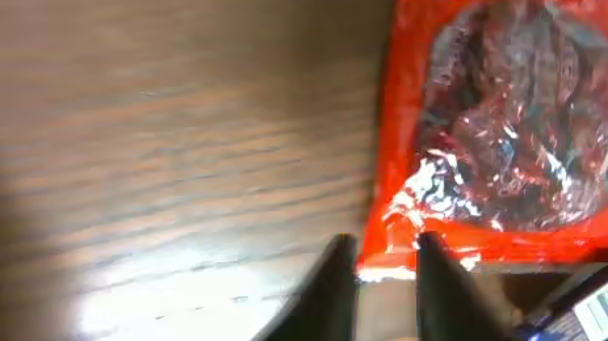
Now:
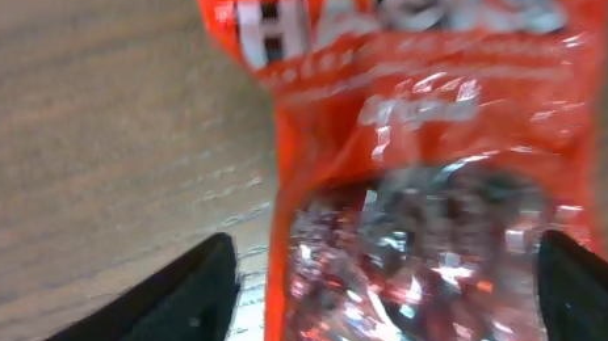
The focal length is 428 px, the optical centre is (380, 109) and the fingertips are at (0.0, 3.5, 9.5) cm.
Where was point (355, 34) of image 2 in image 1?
out of view
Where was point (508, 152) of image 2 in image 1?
[596, 13]
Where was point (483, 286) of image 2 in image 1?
[572, 108]
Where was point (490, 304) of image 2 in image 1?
[573, 123]
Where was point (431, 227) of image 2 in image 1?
[544, 56]
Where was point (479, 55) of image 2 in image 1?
out of view
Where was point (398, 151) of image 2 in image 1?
out of view
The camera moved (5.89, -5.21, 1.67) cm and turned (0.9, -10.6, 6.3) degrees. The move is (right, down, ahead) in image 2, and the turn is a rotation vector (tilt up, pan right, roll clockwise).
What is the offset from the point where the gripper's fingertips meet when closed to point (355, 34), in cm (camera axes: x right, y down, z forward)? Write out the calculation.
Same point in image 1: out of view, so can't triangulate
Depth: about 10.2 cm
Right of the camera = (x - centre x) * depth / focal length = (355 - 380) * 10.2 / 428 = -0.6 cm
Down from the camera = (y - centre y) * depth / focal length = (34 - 109) * 10.2 / 428 = -1.8 cm
From the fingertips = (right, down, depth) - fingertips = (-0.6, -1.8, 10.2) - (0.0, 3.5, 9.5) = (-0.6, -5.3, 0.7) cm
Between the fingers? no
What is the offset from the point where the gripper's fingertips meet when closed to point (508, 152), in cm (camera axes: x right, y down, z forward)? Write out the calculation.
Same point in image 1: (596, 13)
Lens distortion: small
With the camera's turn undone = (596, 13) rotated by (-0.9, 10.6, -6.3) degrees = (692, -21)
Disparity in x = 692 - 508 = 184 px
Pixels from centre = 692 - 380 = 312 px
Depth = (focal length * move right - pixels from centre * move ahead) / disparity = (428 * 5.89 - 312 * 1.67) / 184 = (2520.92 - 521.04) / 184 = 1999.88 / 184 = 10.9 cm
Right of the camera = (x - centre x) * depth / focal length = (508 - 380) * 10.9 / 428 = 3.3 cm
Down from the camera = (y - centre y) * depth / focal length = (152 - 109) * 10.9 / 428 = 1.1 cm
From the fingertips = (right, down, depth) - fingertips = (3.3, 1.1, 10.9) - (0.0, 3.5, 9.5) = (3.3, -2.4, 1.4) cm
Between the fingers? no
